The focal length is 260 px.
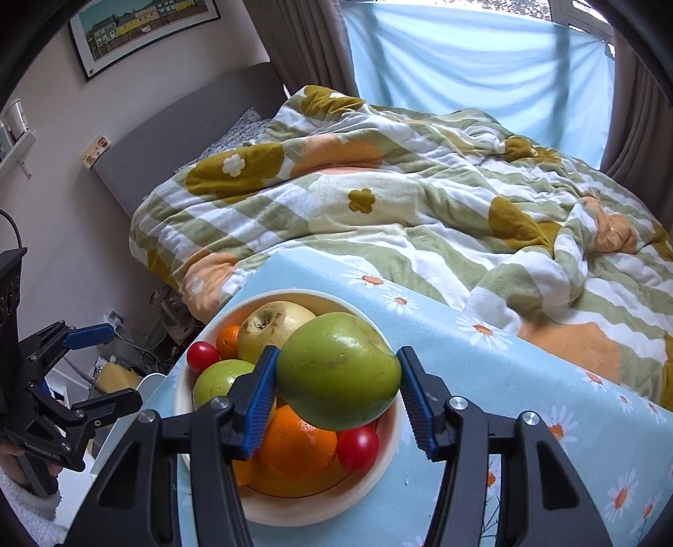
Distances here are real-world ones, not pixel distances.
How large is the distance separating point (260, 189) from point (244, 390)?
0.757 metres

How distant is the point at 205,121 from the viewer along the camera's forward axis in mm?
963

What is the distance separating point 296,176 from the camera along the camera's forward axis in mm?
720

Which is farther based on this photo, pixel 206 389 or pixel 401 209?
pixel 401 209

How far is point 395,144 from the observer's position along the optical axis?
0.669 m

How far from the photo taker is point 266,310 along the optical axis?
192 mm

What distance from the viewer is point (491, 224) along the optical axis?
47.8 cm

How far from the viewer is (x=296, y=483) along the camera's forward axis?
0.148 m

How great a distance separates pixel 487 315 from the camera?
32.4 cm

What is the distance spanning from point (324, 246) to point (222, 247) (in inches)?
11.54

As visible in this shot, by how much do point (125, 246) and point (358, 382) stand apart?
1296 millimetres

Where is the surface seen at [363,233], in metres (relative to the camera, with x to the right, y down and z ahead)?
(0.061, -0.090, 0.578)

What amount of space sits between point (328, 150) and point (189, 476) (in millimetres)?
761

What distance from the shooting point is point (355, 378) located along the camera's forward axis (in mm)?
87

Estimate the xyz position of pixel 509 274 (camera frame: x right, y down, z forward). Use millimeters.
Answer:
(268, -3, 339)

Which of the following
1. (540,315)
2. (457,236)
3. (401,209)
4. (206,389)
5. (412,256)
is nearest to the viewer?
(206,389)

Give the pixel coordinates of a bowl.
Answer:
(319, 512)
